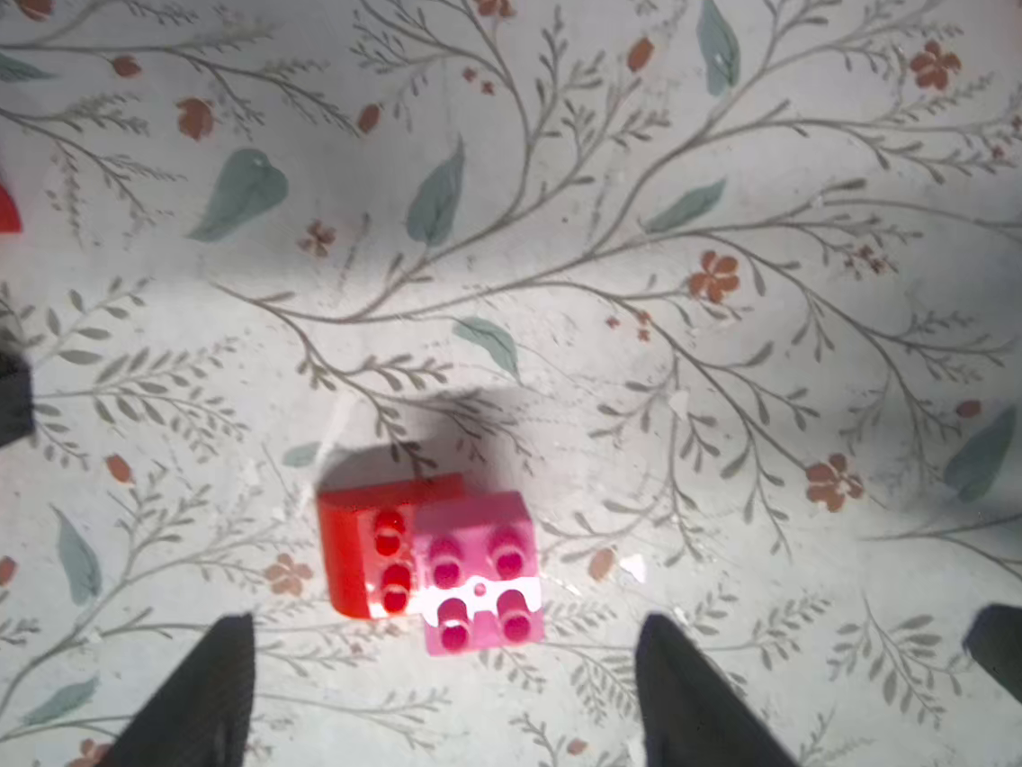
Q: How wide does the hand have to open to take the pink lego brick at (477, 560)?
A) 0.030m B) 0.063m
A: A) 0.030m
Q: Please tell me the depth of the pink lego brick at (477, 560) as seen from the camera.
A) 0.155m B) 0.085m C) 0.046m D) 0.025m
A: A) 0.155m
